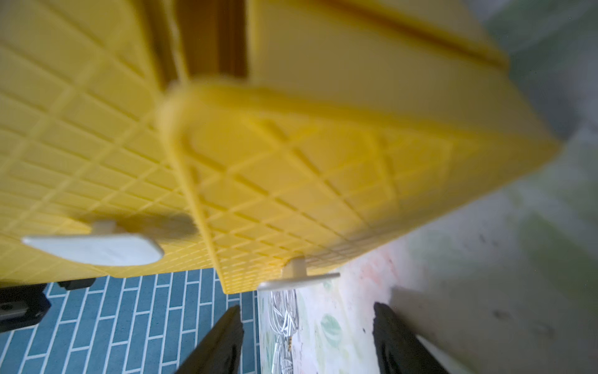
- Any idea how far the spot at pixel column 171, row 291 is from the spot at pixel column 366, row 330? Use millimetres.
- I get 710 mm.
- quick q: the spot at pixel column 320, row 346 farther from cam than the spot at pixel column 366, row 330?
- yes
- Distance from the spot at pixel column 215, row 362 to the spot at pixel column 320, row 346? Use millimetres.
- It comes to 128 mm.
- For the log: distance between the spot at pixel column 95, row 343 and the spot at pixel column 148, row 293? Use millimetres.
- 142 mm or so.
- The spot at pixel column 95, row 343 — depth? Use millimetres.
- It's about 538 mm away.
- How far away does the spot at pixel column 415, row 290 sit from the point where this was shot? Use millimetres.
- Approximately 82 mm.
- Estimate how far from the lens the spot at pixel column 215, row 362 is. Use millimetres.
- The camera is 68 mm from the spot at pixel column 215, row 362.
